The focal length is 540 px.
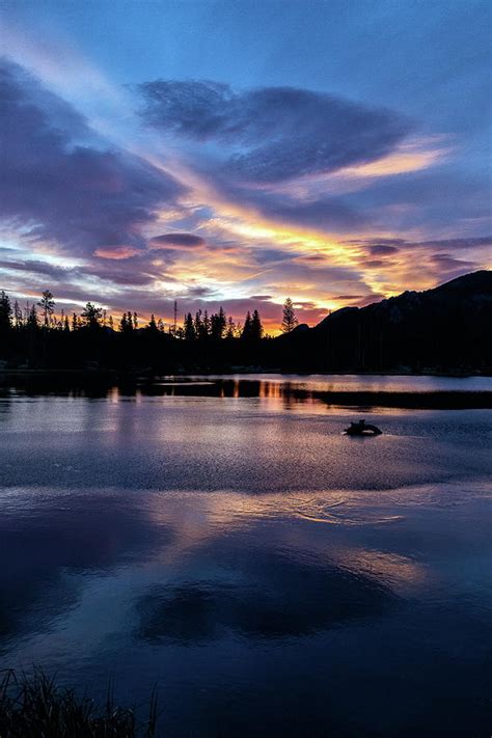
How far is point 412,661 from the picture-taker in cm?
830

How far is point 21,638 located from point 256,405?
159ft

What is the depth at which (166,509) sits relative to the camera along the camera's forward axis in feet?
54.3

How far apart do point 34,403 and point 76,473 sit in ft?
112

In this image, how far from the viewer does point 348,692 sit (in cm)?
759

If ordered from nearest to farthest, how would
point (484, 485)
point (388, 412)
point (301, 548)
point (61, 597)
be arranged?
1. point (61, 597)
2. point (301, 548)
3. point (484, 485)
4. point (388, 412)

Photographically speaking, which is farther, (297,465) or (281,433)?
(281,433)

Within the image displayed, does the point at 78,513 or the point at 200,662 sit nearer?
the point at 200,662

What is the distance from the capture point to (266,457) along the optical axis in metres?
26.3

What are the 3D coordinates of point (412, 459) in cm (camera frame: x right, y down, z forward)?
(808, 438, 2622)

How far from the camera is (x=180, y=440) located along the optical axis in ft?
102

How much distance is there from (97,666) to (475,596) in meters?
7.08

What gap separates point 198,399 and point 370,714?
56.3 meters

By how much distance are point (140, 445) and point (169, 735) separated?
2258 centimetres

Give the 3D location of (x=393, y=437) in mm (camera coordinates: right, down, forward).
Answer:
(9295, 4305, 33969)

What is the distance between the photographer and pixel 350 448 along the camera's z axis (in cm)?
2903

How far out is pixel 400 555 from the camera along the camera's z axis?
12.7 meters

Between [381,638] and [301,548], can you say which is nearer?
[381,638]

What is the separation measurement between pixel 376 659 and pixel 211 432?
26.8m

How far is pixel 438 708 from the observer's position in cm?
725

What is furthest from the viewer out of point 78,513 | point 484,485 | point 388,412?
point 388,412

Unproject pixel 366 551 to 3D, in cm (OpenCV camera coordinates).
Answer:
(288, 436, 1289)

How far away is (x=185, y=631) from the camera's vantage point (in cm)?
916
